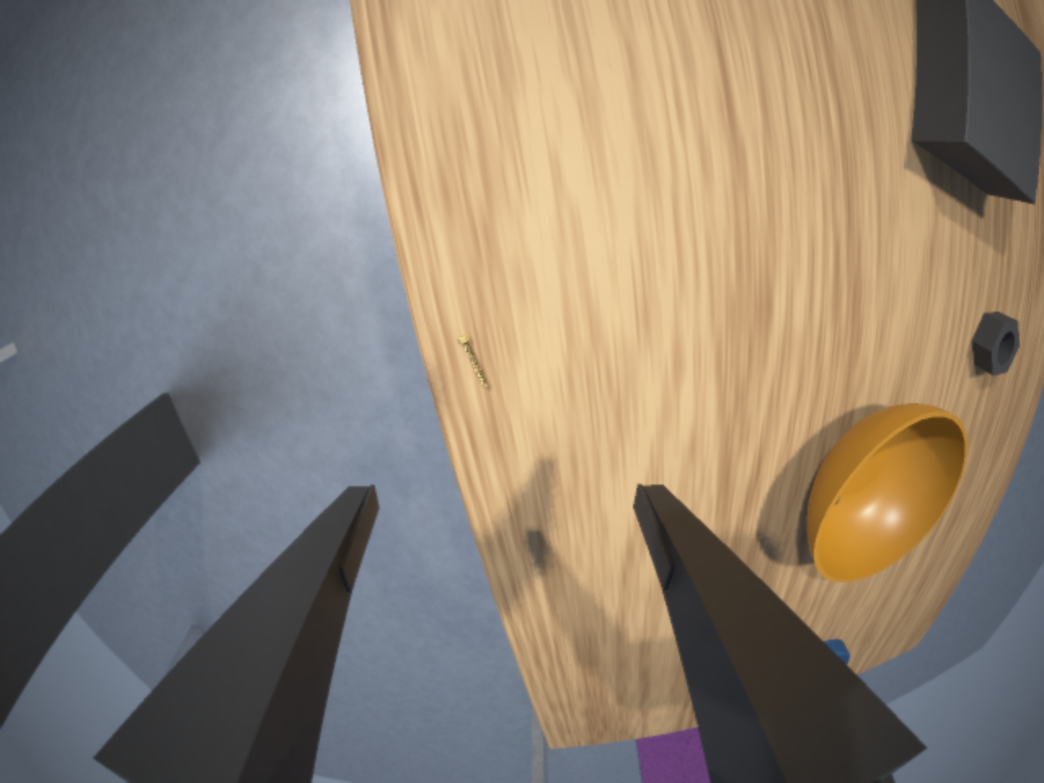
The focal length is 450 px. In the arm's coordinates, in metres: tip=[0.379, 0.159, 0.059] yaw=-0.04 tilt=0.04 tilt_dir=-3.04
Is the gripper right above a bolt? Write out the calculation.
Bolt: at (472, 358)
Where the gripper would land: (513, 373)
Error right in the image ≈ -0.018 m
Error up in the image ≈ 0.009 m
Image right, in the arm's axes = (cos(yaw), sin(yaw)) = (cos(-0.04), sin(-0.04)) = (0.999, -0.040)
Image up, in the arm's axes = (-sin(yaw), cos(yaw)) = (0.040, 0.999)
Move = error right × image right + error up × image up = -0.018 × (0.999, -0.040) + 0.009 × (0.040, 0.999) = (-0.018, 0.010) m
Target = tip + move = (0.379, 0.159) + (-0.018, 0.010) = (0.361, 0.169) m
Length of the move = √((-0.018)² + 0.010²) = 0.021 m
Lined up (within 0.02 m)? 0.021 ≥ 0.02, so no
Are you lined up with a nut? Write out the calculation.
Nut: at (990, 340)
Where the gripper would land: (513, 373)
Error right in the image ≈ 0.311 m
Error up in the image ≈ 0.041 m
Image right, in the arm's axes = (cos(yaw), sin(yaw)) = (cos(-0.04), sin(-0.04)) = (0.999, -0.040)
Image up, in the arm's axes = (-sin(yaw), cos(yaw)) = (0.040, 0.999)
Move = error right × image right + error up × image up = 0.311 × (0.999, -0.040) + 0.041 × (0.040, 0.999) = (0.312, 0.029) m
Target = tip + move = (0.379, 0.159) + (0.312, 0.029) = (0.691, 0.188) m
Length of the move = √(0.312² + 0.029²) = 0.313 m
Lined up (within 0.02 m)? 0.313 ≥ 0.02, so no
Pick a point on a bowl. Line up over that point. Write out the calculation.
Bowl: at (884, 490)
Where the gripper would land: (513, 373)
Error right in the image ≈ 0.256 m
Error up in the image ≈ -0.076 m
Image right, in the arm's axes = (cos(yaw), sin(yaw)) = (cos(-0.04), sin(-0.04)) = (0.999, -0.040)
Image up, in the arm's axes = (-sin(yaw), cos(yaw)) = (0.040, 0.999)
Move = error right × image right + error up × image up = 0.256 × (0.999, -0.040) + (-0.076) × (0.040, 0.999) = (0.253, -0.086) m
Target = tip + move = (0.379, 0.159) + (0.253, -0.086) = (0.632, 0.073) m
Length of the move = √(0.253² + (-0.086)²) = 0.267 m
Already lined up (within 0.02 m)? 0.267 ≥ 0.02, so no
